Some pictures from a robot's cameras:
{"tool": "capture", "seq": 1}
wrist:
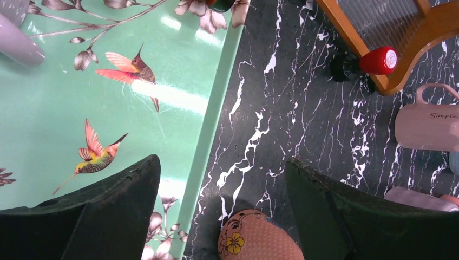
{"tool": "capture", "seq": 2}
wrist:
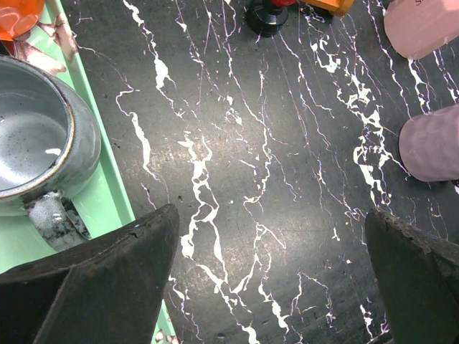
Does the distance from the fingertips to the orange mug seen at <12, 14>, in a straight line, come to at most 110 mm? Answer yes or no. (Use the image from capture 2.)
no
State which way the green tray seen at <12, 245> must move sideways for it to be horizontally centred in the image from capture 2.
right
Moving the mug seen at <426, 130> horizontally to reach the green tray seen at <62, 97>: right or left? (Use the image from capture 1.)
left
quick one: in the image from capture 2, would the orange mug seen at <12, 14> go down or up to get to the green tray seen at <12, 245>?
down
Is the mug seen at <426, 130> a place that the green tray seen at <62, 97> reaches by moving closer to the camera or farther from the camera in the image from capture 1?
farther
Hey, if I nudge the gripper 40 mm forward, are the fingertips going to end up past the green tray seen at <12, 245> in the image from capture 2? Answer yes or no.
yes
